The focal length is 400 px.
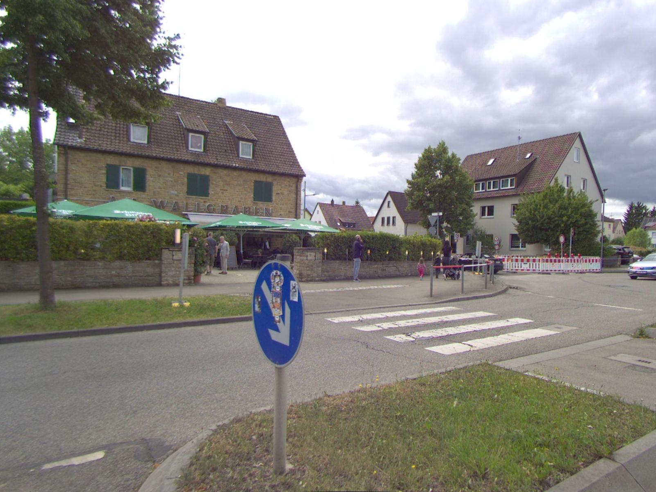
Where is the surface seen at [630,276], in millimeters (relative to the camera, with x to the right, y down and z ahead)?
(15683, 1516, 20070)

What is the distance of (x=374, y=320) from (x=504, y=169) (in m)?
38.3

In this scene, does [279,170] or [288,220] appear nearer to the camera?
[288,220]

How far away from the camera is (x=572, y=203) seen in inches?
1240

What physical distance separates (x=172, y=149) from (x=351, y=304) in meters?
21.0

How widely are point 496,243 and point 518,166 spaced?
33.9 feet

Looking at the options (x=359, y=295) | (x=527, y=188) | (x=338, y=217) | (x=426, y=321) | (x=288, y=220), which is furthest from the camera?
(x=338, y=217)

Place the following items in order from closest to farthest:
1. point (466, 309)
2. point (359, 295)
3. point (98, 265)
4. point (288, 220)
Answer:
point (466, 309)
point (359, 295)
point (98, 265)
point (288, 220)

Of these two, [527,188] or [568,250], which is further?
[527,188]

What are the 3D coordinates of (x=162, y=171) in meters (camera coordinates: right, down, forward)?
(-10.41, -4.53, 26.17)

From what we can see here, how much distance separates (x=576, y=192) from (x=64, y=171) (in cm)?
3798

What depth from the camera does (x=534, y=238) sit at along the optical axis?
35400 mm

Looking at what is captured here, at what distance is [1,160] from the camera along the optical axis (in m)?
41.6

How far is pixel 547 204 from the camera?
106 feet

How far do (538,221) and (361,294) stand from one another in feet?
87.7

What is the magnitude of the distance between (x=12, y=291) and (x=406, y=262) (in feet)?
47.5

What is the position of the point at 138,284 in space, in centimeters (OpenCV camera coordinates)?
(-587, 116, 1289)

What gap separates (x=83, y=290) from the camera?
11.4 meters

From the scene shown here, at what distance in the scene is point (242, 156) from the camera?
29.3 meters

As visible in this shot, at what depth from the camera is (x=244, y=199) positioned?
1134 inches

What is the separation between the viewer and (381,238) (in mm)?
18060

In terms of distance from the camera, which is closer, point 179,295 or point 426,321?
point 426,321

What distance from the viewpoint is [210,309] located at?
9.00 metres
